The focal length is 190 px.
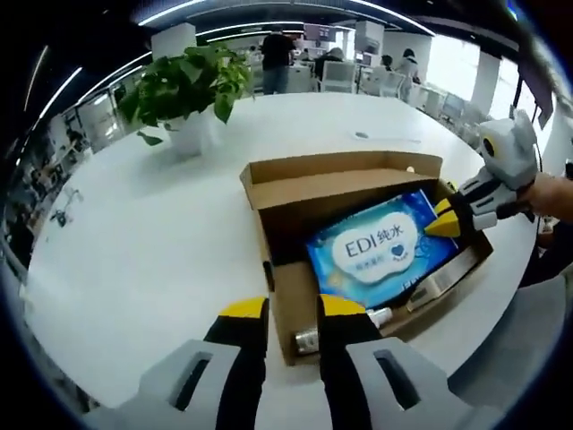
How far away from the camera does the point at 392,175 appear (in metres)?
0.29

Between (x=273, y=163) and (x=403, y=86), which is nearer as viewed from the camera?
(x=273, y=163)

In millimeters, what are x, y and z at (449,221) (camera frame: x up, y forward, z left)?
(-9, 160, -178)

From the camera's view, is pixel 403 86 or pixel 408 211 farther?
pixel 403 86

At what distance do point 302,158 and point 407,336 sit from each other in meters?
0.34

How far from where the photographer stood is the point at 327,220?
232mm

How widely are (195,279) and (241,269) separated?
71mm

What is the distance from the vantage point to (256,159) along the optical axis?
1.377ft

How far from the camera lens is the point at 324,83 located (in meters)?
2.06

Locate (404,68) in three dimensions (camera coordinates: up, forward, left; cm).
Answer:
(253.9, 213.2, -194.1)

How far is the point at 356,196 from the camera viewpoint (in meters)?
0.22

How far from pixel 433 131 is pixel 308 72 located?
2.51 metres

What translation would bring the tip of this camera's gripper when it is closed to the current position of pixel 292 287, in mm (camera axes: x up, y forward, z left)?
(-42, 102, -1)

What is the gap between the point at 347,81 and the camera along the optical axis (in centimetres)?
205.7

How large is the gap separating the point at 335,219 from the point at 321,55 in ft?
9.49

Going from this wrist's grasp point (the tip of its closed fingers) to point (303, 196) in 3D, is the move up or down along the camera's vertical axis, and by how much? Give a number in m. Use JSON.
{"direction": "up", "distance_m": 0.070}

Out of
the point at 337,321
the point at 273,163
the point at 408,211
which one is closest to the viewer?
the point at 337,321

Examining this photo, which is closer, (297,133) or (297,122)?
(297,133)

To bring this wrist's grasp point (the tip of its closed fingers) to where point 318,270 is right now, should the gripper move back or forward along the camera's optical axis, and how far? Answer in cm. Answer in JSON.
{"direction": "forward", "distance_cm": 8.5}

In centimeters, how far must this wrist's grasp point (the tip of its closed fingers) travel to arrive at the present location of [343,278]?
9.7

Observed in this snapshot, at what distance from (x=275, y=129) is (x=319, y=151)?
7.20 inches

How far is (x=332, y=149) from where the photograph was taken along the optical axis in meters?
0.45

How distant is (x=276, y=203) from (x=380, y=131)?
53.9 cm

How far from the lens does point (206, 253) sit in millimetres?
260

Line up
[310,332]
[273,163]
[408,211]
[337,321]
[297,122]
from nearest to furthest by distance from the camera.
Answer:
[337,321] → [310,332] → [408,211] → [273,163] → [297,122]

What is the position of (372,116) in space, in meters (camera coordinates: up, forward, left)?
(0.400, 0.654, -0.323)

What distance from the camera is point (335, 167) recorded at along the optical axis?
35.8 cm
